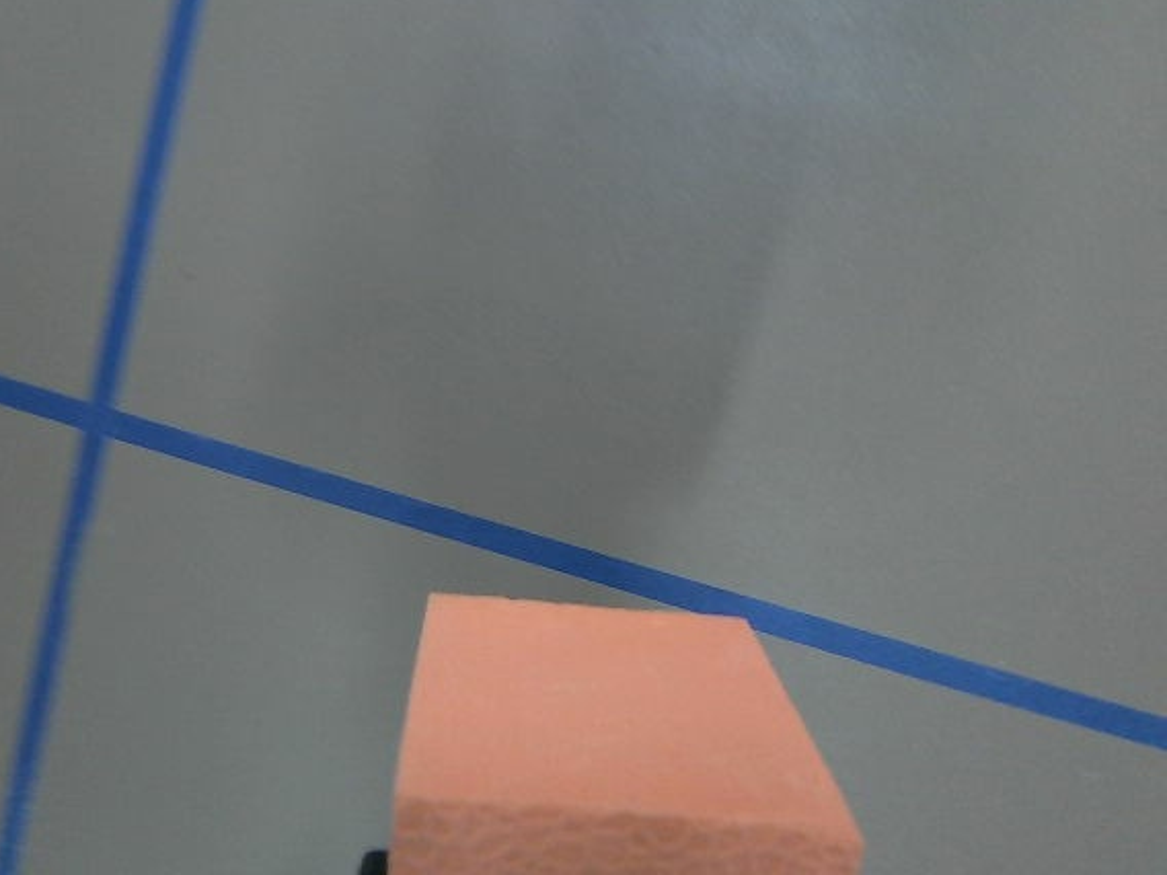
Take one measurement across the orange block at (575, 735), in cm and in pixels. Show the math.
True span ≈ 5.4 cm
Edge pixels: (405, 735), (808, 735)
Span in pixels = 808 - 405 = 403 px
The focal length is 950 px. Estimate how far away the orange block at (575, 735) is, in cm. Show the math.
Distance = focal length · true span / span in pixels = 950 · 5.4 / 403 = 12.7 cm
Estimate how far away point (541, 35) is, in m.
0.306
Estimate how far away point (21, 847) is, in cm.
34.3
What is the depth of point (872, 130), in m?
0.295
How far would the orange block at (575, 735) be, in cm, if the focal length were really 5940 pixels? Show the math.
Distance = focal length · true span / span in pixels = 5940 · 5.4 / 403 = 79.6 cm
